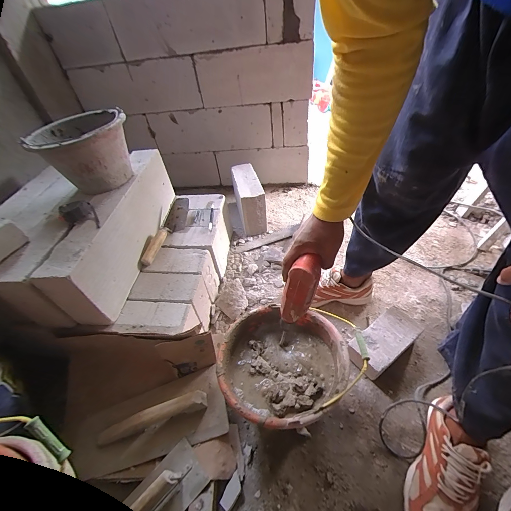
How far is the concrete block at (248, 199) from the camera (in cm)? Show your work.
Endpoints: (243, 163), (257, 235)
Actual size ≈ 33.1 cm
Size in pixels = sqrt((257 - 243)^2 + (235 - 163)^2) = 73 px
Focal length ≈ 260 px
Distance = focal length * actual size / size in pixels = 260 * 33.1 / 73 = 117.9 cm
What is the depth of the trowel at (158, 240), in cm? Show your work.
Endpoints: (187, 197), (144, 268)
Actual size ≈ 28.5 cm
Size in pixels = sqrt((187 - 144)^2 + (268 - 197)^2) = 83 px
Distance = focal length * actual size / size in pixels = 260 * 28.5 / 83 = 89.3 cm
